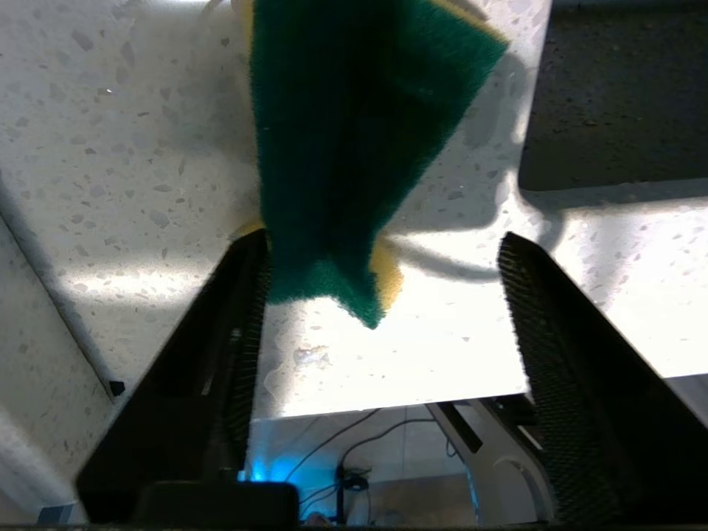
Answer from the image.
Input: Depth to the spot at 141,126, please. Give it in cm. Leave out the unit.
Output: 13
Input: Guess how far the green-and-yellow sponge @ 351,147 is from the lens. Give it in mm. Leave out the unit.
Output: 126
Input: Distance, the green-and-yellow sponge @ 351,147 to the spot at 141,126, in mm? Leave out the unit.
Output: 56
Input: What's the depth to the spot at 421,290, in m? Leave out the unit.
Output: 0.17
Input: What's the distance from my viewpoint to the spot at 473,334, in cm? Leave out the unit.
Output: 19
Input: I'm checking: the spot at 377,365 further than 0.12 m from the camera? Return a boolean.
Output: true
